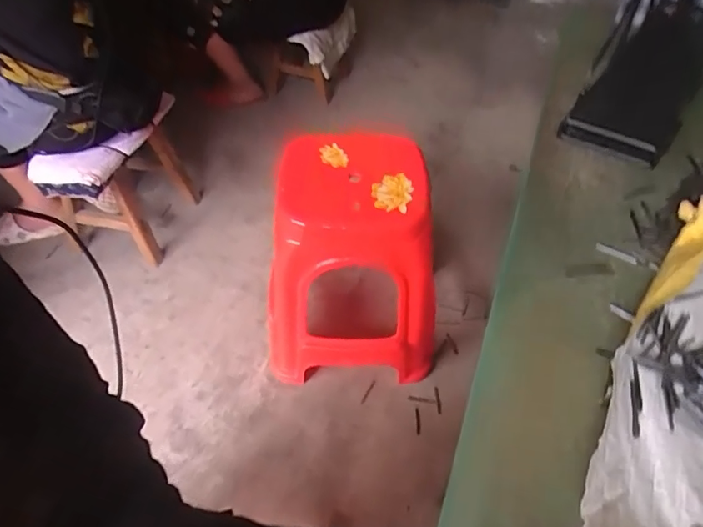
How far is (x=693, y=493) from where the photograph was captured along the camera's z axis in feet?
1.536

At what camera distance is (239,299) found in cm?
148.2

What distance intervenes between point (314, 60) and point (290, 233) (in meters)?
1.297

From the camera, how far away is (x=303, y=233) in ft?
3.113

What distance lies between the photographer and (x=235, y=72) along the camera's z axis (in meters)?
2.073

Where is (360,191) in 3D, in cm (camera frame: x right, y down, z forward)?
(1.8, -14.6, 101.3)

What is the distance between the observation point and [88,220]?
1.424 metres

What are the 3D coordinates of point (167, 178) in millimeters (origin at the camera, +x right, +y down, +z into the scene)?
(-592, -274, 1610)

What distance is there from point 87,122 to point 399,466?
3.489 ft

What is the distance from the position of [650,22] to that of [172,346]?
57.25 inches

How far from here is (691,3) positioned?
114.5 centimetres

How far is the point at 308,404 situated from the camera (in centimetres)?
118.3

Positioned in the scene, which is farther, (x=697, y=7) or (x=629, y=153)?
(x=697, y=7)

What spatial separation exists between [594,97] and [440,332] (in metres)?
0.797

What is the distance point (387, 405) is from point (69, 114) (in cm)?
98.9

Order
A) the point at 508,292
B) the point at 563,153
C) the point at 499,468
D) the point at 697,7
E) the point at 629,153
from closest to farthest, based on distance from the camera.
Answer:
the point at 499,468
the point at 508,292
the point at 629,153
the point at 563,153
the point at 697,7

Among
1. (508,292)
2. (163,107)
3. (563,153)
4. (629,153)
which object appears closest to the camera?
(508,292)

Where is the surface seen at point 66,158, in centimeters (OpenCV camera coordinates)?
(-66.6, -24.6, 117.0)

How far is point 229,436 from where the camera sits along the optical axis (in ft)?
3.871

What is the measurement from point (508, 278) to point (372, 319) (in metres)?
0.774

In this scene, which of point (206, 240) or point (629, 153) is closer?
point (629, 153)

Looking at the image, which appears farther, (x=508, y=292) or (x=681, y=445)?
(x=508, y=292)

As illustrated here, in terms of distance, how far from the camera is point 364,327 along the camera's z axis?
140.8 cm
